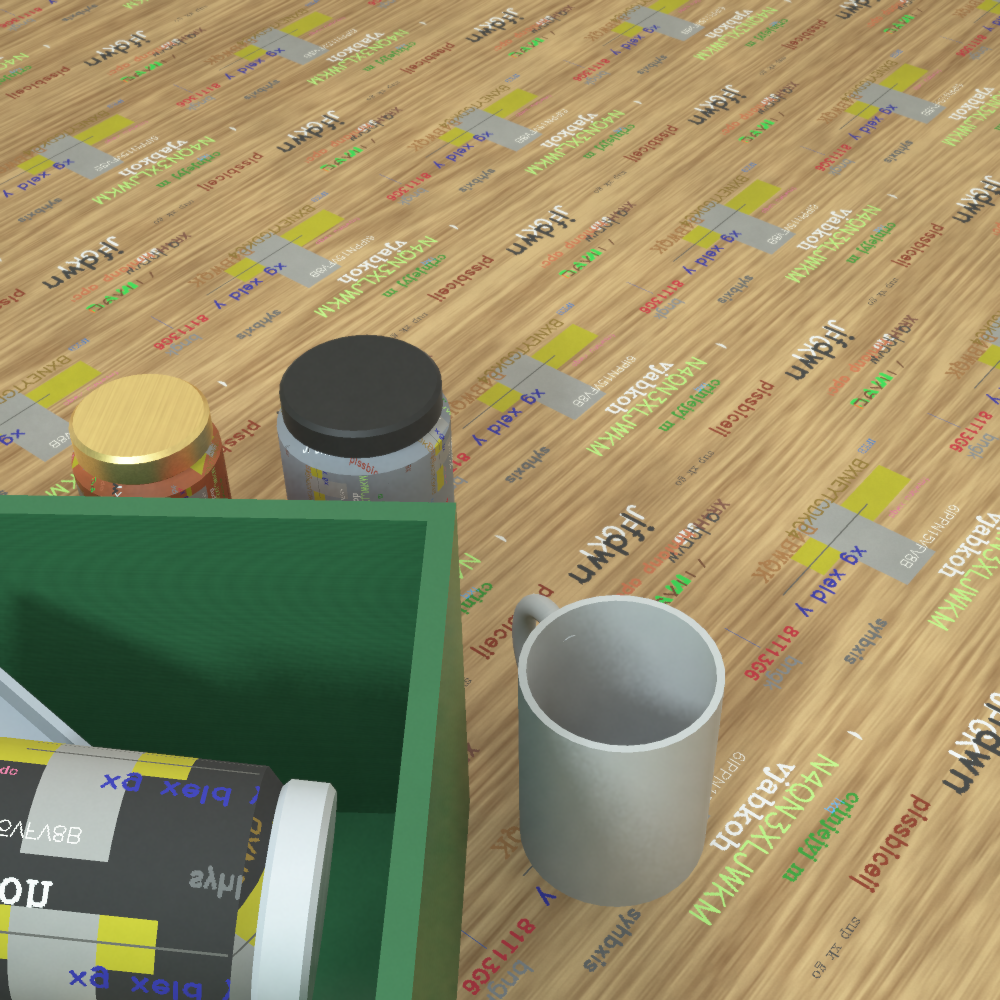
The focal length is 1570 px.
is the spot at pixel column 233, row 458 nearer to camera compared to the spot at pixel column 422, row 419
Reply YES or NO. NO
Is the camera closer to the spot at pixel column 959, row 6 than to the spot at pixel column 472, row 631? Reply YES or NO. NO
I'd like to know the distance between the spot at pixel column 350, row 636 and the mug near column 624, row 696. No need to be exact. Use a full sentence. The actual distance between the spot at pixel column 350, row 636 and the mug near column 624, row 696 is close to 13 cm.
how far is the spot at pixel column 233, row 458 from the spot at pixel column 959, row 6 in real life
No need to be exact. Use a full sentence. The distance separating the spot at pixel column 959, row 6 and the spot at pixel column 233, row 458 is roughly 70 cm.
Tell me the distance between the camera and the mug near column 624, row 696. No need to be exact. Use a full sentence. Measured from the camera, the mug near column 624, row 696 is 64 cm away.
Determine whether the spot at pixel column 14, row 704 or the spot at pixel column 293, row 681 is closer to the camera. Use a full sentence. Looking at the spot at pixel column 14, row 704 and the spot at pixel column 293, row 681, what sits nearer the lens is the spot at pixel column 14, row 704.
